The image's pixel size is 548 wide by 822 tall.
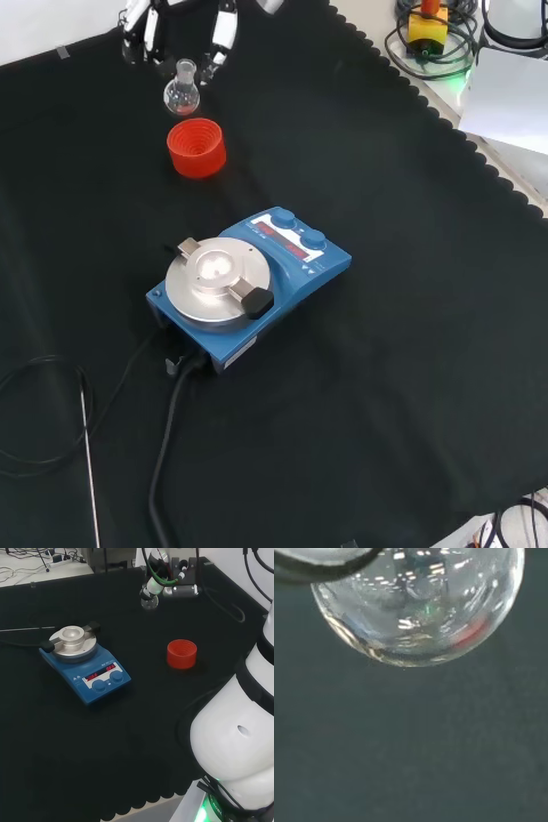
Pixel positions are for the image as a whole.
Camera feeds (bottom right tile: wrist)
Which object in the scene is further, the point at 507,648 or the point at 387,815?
the point at 507,648

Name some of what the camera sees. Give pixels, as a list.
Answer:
- round-bottom flask (424, 577)

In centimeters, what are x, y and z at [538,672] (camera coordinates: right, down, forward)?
(8.0, -0.8, 45.6)

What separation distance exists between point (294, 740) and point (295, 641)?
8.9cm

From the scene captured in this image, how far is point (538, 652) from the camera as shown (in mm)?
468

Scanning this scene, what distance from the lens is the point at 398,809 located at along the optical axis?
1.267 ft

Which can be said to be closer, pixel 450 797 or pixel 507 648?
pixel 450 797

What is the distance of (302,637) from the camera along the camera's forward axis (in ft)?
1.603

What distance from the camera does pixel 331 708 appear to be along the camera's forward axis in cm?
44.1

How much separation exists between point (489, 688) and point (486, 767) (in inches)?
2.46

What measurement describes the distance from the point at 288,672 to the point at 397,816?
0.136m

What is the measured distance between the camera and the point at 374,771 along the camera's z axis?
40.5cm

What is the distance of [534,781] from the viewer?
39.6cm

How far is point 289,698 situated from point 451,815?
13.4 cm

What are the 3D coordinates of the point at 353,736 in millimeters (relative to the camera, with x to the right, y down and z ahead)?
(-34, 31, 424)

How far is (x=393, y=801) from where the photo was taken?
0.390 m

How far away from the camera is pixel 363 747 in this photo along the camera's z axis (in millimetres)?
417
